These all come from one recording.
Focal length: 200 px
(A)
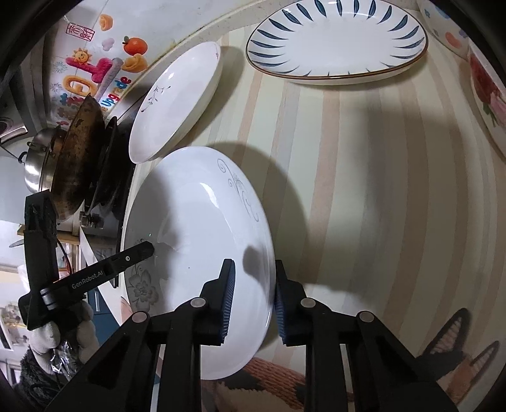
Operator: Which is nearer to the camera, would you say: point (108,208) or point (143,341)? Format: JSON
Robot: {"estimate": "point (143,341)"}
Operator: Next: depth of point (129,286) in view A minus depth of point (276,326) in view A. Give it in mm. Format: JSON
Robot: {"estimate_mm": 59}
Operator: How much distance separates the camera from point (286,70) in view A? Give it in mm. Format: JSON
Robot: {"estimate_mm": 137}
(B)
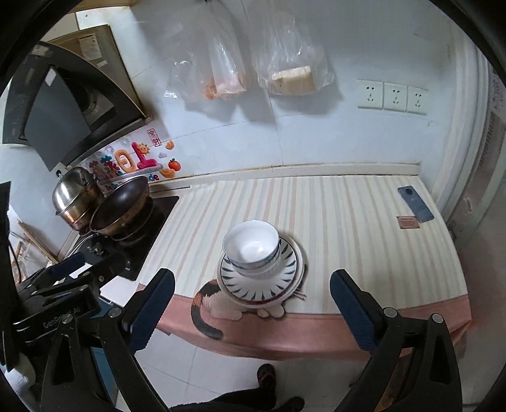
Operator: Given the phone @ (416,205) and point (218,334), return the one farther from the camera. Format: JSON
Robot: {"estimate": "phone @ (416,205)"}
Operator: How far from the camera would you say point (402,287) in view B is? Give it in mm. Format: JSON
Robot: {"estimate_mm": 333}
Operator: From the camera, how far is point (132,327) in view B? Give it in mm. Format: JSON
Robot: {"estimate_mm": 65}
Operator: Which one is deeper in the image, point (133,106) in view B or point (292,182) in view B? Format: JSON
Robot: {"estimate": "point (292,182) in view B"}
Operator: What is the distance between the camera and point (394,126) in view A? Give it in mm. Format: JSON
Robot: {"estimate_mm": 97}
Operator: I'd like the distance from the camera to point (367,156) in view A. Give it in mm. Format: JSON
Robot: {"estimate_mm": 108}
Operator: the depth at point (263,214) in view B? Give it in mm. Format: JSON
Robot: {"estimate_mm": 600}
